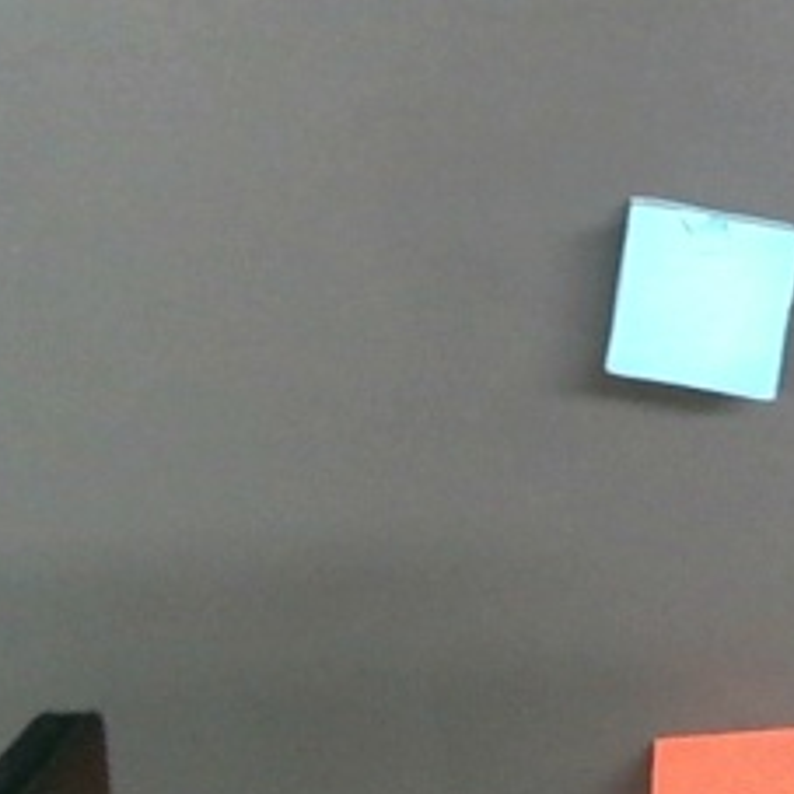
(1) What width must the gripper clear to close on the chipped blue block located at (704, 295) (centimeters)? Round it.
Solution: Around 6 cm, I'd say.
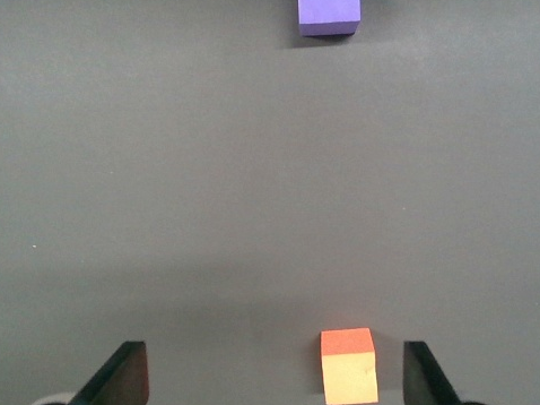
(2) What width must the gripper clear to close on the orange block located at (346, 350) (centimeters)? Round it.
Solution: Around 6 cm, I'd say.
